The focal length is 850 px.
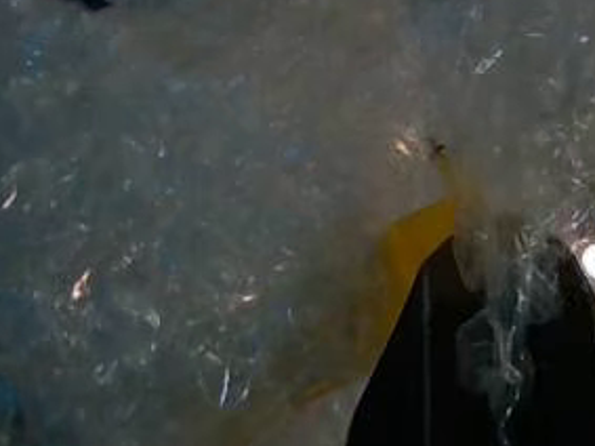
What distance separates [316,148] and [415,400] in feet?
0.173

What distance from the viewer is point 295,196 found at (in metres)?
0.120

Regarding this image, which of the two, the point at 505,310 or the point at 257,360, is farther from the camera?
the point at 257,360

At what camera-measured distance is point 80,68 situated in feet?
0.429

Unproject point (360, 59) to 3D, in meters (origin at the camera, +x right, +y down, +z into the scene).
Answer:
(0.009, -0.023, 0.119)

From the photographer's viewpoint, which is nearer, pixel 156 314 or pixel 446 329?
pixel 446 329

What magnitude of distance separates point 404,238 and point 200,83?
3.9cm

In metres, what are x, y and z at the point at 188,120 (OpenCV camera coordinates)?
(-0.015, -0.015, 0.126)

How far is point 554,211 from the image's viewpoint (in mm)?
88

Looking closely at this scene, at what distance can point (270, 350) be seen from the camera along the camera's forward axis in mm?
120

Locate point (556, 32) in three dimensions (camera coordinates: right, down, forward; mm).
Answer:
(33, -25, 107)

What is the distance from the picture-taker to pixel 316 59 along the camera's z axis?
12.3 cm

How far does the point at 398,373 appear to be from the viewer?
78mm

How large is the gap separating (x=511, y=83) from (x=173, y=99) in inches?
1.97

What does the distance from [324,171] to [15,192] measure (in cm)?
4.4

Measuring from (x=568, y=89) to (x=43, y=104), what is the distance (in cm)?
7.5

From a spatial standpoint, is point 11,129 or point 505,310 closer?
point 505,310

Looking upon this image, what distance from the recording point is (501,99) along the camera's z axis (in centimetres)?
10.5

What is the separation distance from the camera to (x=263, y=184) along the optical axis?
122 millimetres

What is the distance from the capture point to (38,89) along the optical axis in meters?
0.131
